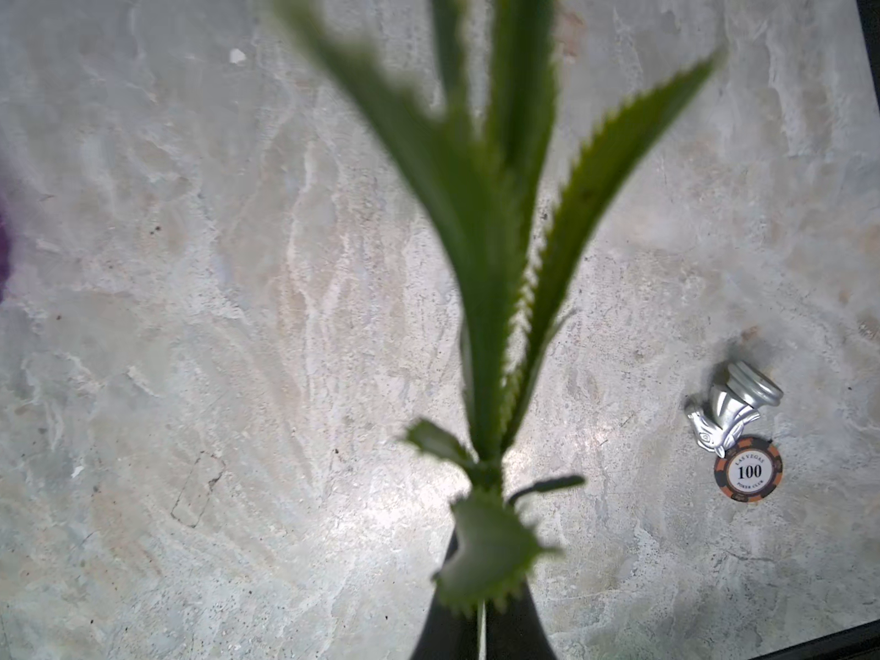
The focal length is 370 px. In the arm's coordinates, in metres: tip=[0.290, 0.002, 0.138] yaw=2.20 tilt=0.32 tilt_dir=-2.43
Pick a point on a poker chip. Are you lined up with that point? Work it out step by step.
Poker chip: at (748, 469)
Going straight down, the gripper lands at: (484, 378)
Gap right in the image ~ 0.169 m
Gap up in the image ~ -0.052 m
Image right, in the arm's axes = (cos(yaw), sin(yaw)) = (cos(2.20), sin(2.20)) = (-0.589, 0.808)
Image up, in the arm's axes = (-sin(yaw), cos(yaw)) = (-0.808, -0.589)
Move = gap right * image right + gap up * image up = 0.169 * (-0.589, 0.808) + (-0.052) * (-0.808, -0.589) = (-0.058, 0.167) m
New position = tip + move = (0.290, 0.002) + (-0.058, 0.167) = (0.232, 0.169) m
Distance to move = sqrt((-0.058)**2 + 0.167**2) = 0.177 m
Lined up (within 0.02 m)? 0.177 >= 0.02, so no
